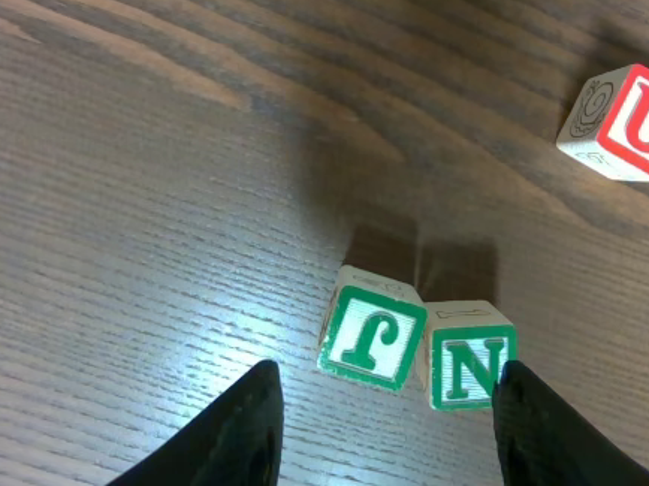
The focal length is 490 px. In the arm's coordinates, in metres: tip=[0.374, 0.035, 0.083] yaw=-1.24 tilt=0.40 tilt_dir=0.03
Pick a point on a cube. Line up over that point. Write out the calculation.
Cube: pixel (376, 316)
Where the gripper would land: (357, 308)
Error right in the picture ≈ 0.005 m
Error up in the picture ≈ -0.003 m
Picture right, in the arm's axes = (cos(yaw), sin(yaw)) = (cos(-1.24), sin(-1.24)) = (0.325, -0.946)
Picture up, in the arm's axes = (-sin(yaw), cos(yaw)) = (0.946, 0.325)
Move = error right * picture right + error up * picture up = 0.005 * (0.325, -0.946) + (-0.003) * (0.946, 0.325) = (-0.001, -0.006) m
New position = tip + move = (0.374, 0.035) + (-0.001, -0.006) = (0.373, 0.029) m
Distance to move = sqrt((-0.001)^2 + (-0.006)^2) = 0.006 m
Lined up already (within 0.02 m)? 0.006 < 0.02, so yes
